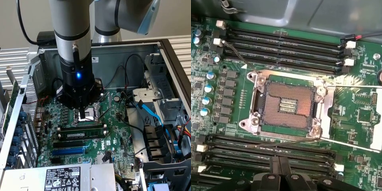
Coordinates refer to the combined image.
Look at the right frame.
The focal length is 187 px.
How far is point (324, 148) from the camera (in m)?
0.21
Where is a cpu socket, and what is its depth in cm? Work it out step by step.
Pixel: (286, 101)
Edges: (251, 101), (327, 112)
Span in the image = sqrt((327 - 251)**2 + (112 - 101)**2) = 77 px
Actual span ~ 8.5 cm
Depth = focal length * actual span / span in the image = 187 * 8.5 / 77 = 20.6 cm
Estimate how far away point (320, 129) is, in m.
0.21
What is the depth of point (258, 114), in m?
0.21
